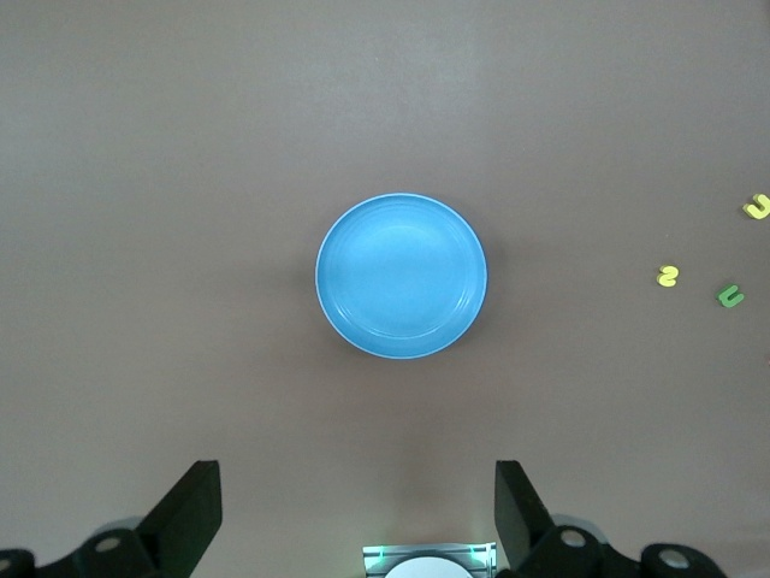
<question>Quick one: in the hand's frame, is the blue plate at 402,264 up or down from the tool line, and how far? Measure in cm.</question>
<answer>Shift 6.3 cm up.</answer>
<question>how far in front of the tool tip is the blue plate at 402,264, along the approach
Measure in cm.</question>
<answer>About 39.4 cm.</answer>
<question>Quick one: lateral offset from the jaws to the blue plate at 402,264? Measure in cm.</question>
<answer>Close to 2.6 cm to the right.</answer>
